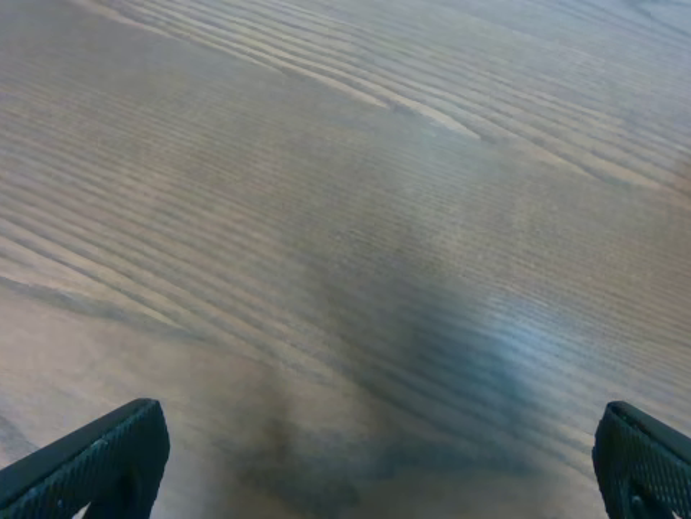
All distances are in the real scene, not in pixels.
Prompt: Please give distance of the point at (331, 413) from the point at (393, 257).
Response: 8.3 centimetres

Prompt: what is distance of the point at (393, 257) to the camera
Response: 23.5 centimetres

Prompt: the point at (131, 391) or the point at (69, 127) nearer to camera
Response: the point at (131, 391)

Prompt: Give me the depth of the point at (474, 283).
Response: 23.0 centimetres

Prompt: Are the camera and the point at (100, 300) less than 50 centimetres apart?
Response: yes

Prompt: distance between the point at (131, 391) and the point at (100, 300)?
Response: 4.7 centimetres

Prompt: Estimate the camera's range to the point at (331, 413).
Response: 19.2 centimetres

Prompt: Estimate depth: the point at (190, 319).
Response: 21.1 centimetres

